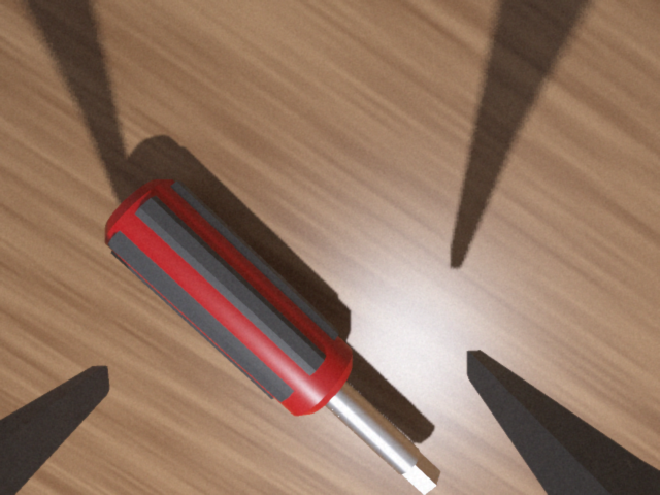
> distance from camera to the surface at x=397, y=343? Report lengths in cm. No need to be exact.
approximately 16 centimetres
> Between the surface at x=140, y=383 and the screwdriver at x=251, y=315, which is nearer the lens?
the screwdriver at x=251, y=315
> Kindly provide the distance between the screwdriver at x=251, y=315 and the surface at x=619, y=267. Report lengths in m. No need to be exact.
approximately 0.11 metres
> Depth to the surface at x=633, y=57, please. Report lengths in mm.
approximately 130 millimetres
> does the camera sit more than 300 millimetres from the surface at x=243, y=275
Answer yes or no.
no
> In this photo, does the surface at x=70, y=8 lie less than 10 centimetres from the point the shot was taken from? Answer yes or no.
no
